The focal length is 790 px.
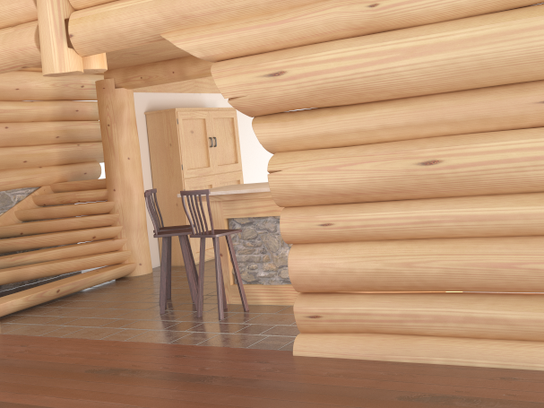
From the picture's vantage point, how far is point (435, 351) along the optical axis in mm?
5978

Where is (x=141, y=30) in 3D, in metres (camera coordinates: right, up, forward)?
(-1.18, 1.56, 7.04)

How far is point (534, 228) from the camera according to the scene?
18.5 ft

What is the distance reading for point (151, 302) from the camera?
934 cm

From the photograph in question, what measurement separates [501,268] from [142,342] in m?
3.36

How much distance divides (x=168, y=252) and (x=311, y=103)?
3.19 metres

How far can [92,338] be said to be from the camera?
772 centimetres

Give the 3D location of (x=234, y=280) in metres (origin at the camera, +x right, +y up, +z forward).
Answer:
(-0.42, -0.84, 8.90)

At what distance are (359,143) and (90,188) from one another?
6.59m

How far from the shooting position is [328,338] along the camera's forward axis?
21.1 feet

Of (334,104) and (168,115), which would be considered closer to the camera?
(334,104)

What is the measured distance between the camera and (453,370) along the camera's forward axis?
5.77 metres

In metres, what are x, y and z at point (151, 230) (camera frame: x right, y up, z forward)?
(-1.86, -0.42, 12.23)

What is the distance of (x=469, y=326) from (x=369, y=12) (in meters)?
2.42

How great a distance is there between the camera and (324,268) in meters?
6.36

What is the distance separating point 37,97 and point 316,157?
6844 millimetres

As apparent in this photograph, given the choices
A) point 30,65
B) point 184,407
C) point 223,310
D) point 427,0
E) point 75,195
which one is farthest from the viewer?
point 75,195

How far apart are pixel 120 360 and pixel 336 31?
3.28m

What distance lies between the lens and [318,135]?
251 inches

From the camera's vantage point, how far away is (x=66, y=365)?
6.78 meters

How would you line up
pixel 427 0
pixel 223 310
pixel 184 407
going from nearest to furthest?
pixel 184 407 → pixel 427 0 → pixel 223 310

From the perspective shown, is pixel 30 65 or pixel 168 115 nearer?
pixel 30 65
